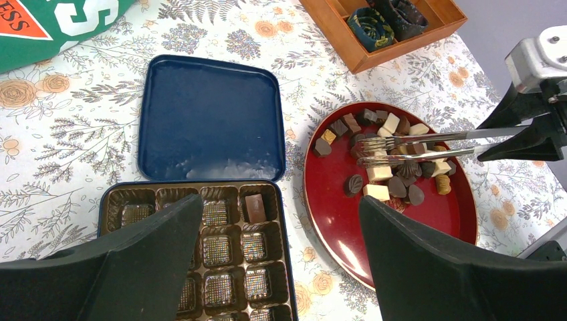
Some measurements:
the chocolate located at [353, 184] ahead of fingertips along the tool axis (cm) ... 16
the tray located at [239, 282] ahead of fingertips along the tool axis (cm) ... 2
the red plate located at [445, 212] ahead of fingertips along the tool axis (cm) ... 16
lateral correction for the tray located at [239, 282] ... left
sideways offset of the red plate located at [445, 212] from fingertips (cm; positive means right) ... +27
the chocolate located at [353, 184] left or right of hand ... right
